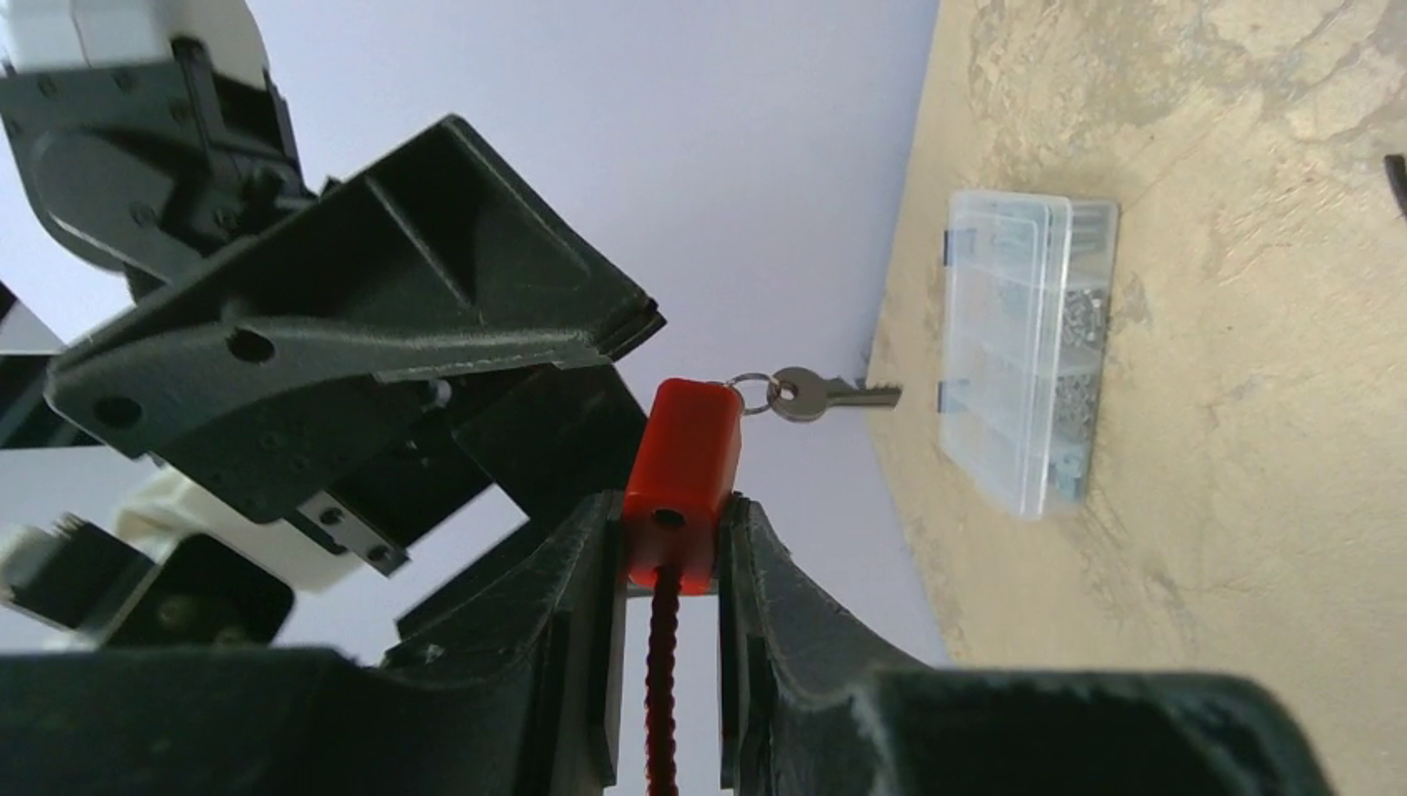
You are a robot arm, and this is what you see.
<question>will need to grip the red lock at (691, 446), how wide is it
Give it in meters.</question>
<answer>0.018 meters</answer>
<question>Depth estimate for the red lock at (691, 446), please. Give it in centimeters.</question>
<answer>13.3 centimeters</answer>
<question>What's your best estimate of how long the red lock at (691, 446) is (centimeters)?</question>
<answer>3.6 centimeters</answer>
